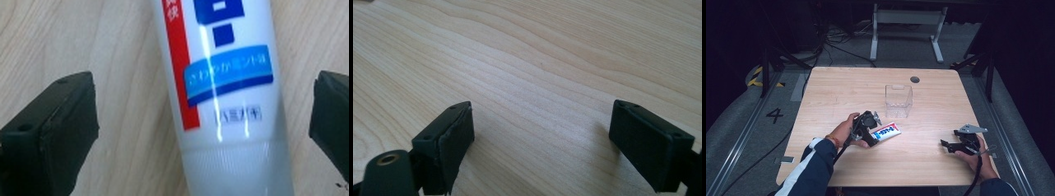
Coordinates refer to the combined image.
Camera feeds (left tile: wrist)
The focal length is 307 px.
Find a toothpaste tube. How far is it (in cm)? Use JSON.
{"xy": [215, 66], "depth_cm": 10.8}
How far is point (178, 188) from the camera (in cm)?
13.4
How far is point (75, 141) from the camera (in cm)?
8.6
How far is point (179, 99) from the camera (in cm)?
11.4
